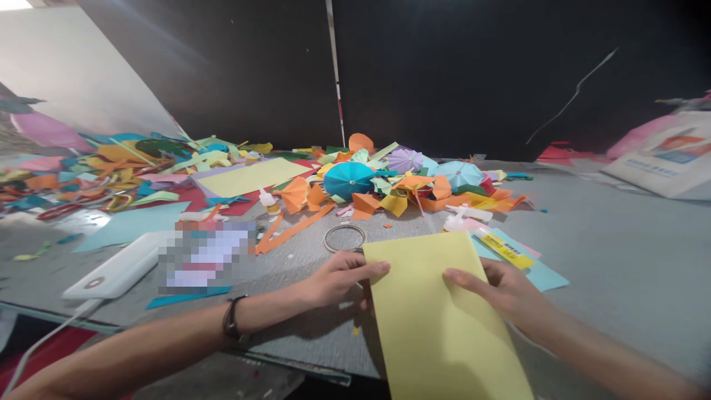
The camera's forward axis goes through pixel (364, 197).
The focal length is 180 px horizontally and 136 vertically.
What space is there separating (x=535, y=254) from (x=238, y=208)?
2.228ft

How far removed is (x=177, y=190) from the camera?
55.0 cm

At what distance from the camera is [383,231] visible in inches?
15.53

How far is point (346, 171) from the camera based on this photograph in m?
0.458

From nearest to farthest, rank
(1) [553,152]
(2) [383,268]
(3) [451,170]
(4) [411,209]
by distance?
(2) [383,268] < (4) [411,209] < (3) [451,170] < (1) [553,152]

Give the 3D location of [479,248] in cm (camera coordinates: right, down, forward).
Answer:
(23.1, 13.7, 36.1)

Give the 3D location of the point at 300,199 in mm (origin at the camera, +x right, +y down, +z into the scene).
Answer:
(-143, 7, 404)

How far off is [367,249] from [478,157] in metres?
0.793

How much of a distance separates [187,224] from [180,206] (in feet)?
0.378

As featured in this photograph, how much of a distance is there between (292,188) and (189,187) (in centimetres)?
40.4

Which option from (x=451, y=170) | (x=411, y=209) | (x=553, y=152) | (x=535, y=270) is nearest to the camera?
(x=535, y=270)

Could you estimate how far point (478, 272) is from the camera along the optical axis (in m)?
0.219

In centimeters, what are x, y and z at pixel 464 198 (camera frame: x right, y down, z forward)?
(25.7, 0.2, 45.9)

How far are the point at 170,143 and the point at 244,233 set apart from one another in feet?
2.346

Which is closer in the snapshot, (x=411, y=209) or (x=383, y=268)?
(x=383, y=268)

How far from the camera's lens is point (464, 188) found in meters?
0.460

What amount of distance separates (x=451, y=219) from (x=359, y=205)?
0.211 metres

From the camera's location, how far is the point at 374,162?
0.581m

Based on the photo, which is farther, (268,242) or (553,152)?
(553,152)

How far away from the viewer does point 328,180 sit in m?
0.457

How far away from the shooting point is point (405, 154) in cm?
56.3

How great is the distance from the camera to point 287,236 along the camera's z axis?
382 mm

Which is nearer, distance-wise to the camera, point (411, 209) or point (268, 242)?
point (268, 242)
